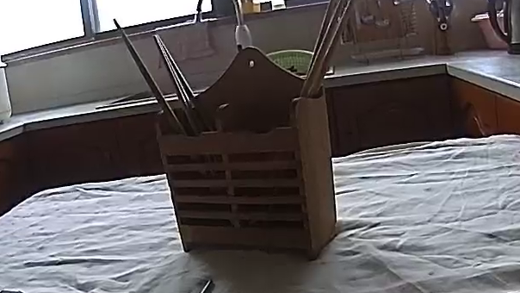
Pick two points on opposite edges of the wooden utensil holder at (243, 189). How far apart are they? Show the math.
True size ~ 15.6 cm
Opposite edges: (171, 197), (331, 173)
Apparent size = sqrt((331 - 171)**2 + (197 - 173)**2) = 162 px
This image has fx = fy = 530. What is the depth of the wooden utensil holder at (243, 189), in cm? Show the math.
Depth = focal length * true size / apparent size = 530 * 15.6 / 162 = 51.0 cm
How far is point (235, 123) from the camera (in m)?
0.479
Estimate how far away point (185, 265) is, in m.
0.477
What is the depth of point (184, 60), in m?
2.198
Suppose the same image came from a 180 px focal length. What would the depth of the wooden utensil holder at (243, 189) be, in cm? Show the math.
Depth = focal length * true size / apparent size = 180 * 15.6 / 162 = 17.3 cm
